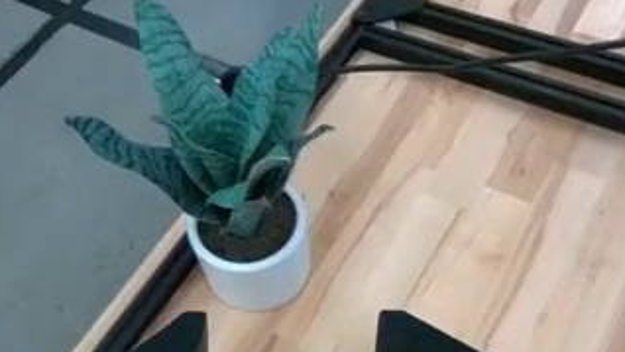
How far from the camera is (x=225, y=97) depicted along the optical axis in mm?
457

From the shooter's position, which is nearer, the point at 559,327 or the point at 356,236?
the point at 559,327

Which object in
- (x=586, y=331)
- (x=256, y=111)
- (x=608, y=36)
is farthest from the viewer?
(x=608, y=36)

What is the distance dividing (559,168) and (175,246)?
355 mm

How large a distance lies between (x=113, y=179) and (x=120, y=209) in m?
0.110

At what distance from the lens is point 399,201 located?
1.958ft

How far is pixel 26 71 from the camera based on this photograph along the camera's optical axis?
6.741ft

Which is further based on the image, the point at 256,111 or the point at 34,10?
the point at 34,10

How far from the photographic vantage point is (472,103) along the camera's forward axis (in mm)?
662

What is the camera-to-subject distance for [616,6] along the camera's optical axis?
0.721 metres

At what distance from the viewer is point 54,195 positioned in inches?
68.20

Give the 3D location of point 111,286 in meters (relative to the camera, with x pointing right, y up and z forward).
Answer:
(-0.511, -0.278, 1.549)

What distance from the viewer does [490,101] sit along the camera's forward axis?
66.2cm

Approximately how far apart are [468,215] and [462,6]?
10.65 inches

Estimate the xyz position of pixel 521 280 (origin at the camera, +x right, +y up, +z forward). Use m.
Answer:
(0.171, -0.087, 0.542)

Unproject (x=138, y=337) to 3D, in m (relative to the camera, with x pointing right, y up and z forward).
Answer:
(-0.150, -0.139, 0.526)

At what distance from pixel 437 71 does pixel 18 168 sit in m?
1.501

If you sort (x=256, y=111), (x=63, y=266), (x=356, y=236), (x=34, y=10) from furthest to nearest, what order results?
(x=34, y=10) → (x=63, y=266) → (x=356, y=236) → (x=256, y=111)

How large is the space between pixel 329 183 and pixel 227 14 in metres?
1.660

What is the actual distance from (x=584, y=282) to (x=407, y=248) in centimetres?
14.2

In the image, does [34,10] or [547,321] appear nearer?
[547,321]

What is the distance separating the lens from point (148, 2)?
42.9 centimetres

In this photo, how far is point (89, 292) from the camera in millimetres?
1541
